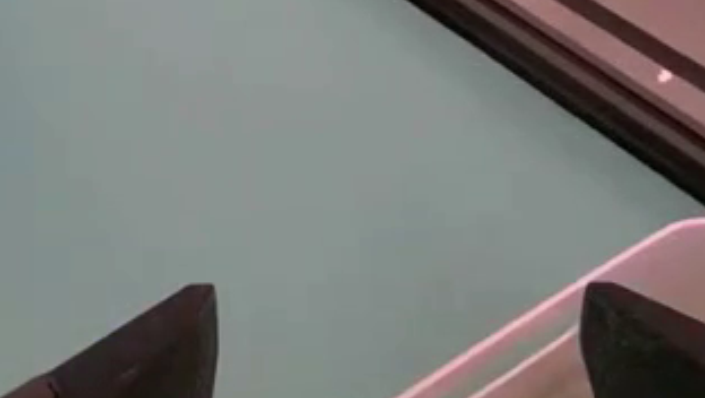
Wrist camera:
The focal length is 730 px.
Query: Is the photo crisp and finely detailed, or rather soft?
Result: It is rather soft, with little fine detail.
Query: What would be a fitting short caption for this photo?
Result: Open gripper above a plain grey-green surface
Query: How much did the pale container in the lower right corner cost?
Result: The photo can't tell us what the container cost.
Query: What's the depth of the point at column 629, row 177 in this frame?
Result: 11.7 inches.
